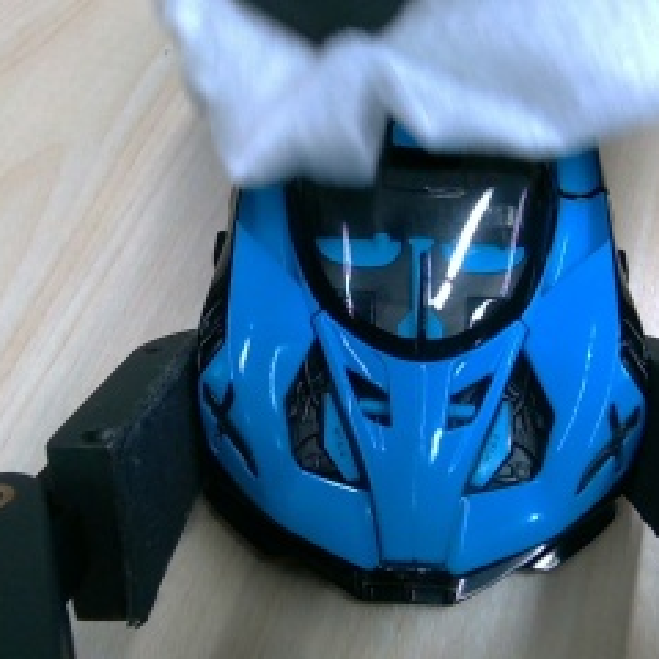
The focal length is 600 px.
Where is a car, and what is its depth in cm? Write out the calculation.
Position in the image: (421, 344)
Edge pixels: (197, 353), (647, 374)
Size in pixels = sqrt((647 - 197)**2 + (374 - 353)**2) = 450 px
Physical size ~ 6.1 cm
Depth = focal length * physical size / size in pixels = 600 * 6.1 / 450 = 8.1 cm
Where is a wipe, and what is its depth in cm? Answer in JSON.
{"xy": [517, 78], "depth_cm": 7.9}
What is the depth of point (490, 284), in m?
0.08
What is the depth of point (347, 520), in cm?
7.4
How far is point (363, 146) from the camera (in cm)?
7.3
